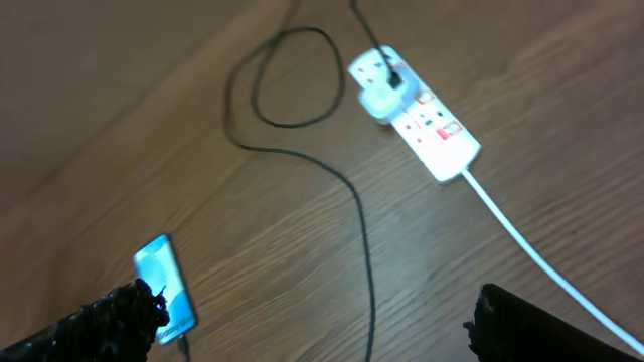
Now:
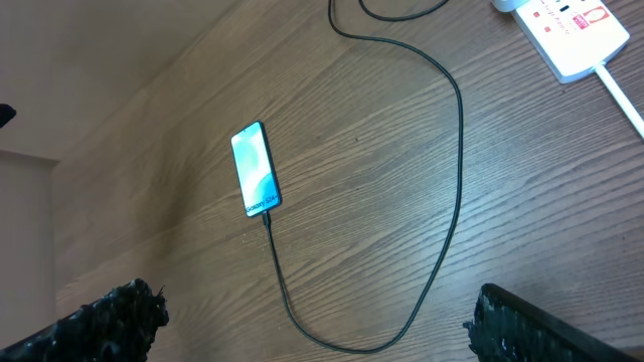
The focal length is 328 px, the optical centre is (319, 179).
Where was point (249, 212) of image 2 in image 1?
[161, 339]
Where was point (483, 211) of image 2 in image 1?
[397, 311]
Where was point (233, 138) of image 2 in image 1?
[137, 255]
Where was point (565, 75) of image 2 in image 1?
[440, 180]
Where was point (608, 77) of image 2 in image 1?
[472, 179]
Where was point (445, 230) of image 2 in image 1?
[365, 335]
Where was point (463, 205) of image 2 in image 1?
[378, 307]
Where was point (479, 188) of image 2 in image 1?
[389, 288]
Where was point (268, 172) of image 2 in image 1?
[179, 290]
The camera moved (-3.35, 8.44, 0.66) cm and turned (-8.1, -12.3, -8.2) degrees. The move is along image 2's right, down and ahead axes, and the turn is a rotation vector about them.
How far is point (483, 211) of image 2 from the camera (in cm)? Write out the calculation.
Same point in image 1: (397, 311)
Lens distortion: small
Corrected for the turn = (397, 311) rotated by (8.1, 12.3, 8.2) degrees = (453, 282)
Disparity in y = 282 - 211 = 71 px
Pixels from centre = 282 - 179 = 103 px
Depth = (focal length × move down - pixels from centre × move ahead) / disparity = (328 × 8.44 - 103 × 0.66) / 71 = (2768.32 - 67.98) / 71 = 2700.34 / 71 = 38.0 cm
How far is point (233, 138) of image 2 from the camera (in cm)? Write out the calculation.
Same point in image 1: (137, 255)
Lens distortion: small
Corrected for the turn = (137, 255) rotated by (8.1, 12.3, 8.2) degrees = (218, 184)
Disparity in y = 184 - 138 = 46 px
Pixels from centre = 184 - 179 = 5 px
Depth = (focal length × move down - pixels from centre × move ahead) / disparity = (328 × 8.44 - 5 × 0.66) / 46 = (2768.32 - 3.3) / 46 = 2765.02 / 46 = 60.1 cm
